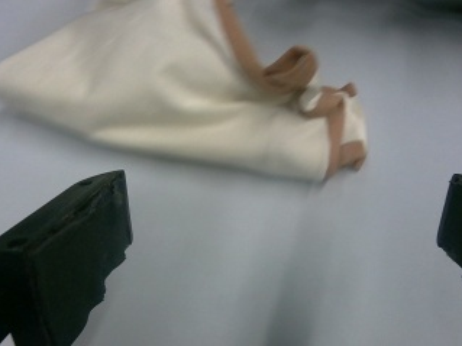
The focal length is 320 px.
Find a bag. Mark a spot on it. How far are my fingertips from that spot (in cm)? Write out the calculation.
Where the fingertips would meet: pixel (283, 178), depth ≈ 11.2 cm
Bag: pixel (165, 100), depth ≈ 18.1 cm
Ahead = object depth - fingertip depth = 18.1 - 11.2 = 6.9 cm
Right of the fingertips ≈ -6.1 cm
Down from the fingertips ≈ -4.3 cm
Total distance = √(ahead² + right² + down²) = √(6.9² + (-6.1)² + (-4.3)²) = 10.2 cm
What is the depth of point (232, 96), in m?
0.19
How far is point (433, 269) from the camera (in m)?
0.17
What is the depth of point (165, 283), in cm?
15.8
